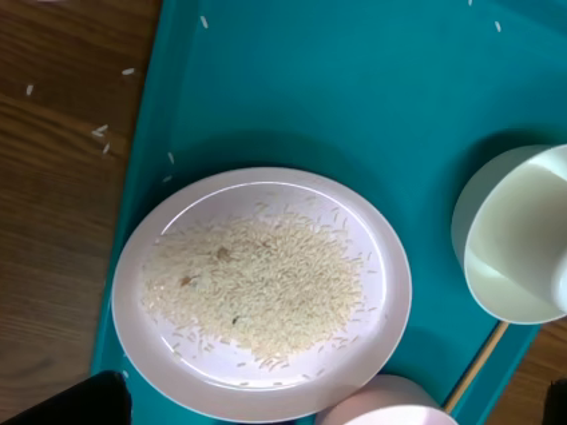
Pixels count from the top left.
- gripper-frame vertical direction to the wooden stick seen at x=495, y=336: down
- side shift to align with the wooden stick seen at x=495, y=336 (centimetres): right 12.5
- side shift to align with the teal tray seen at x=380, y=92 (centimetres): right 2.5
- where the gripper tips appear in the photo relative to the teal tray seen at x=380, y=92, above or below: below
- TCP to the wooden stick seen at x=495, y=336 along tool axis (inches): 8.0
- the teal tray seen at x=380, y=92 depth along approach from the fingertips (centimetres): 19.7
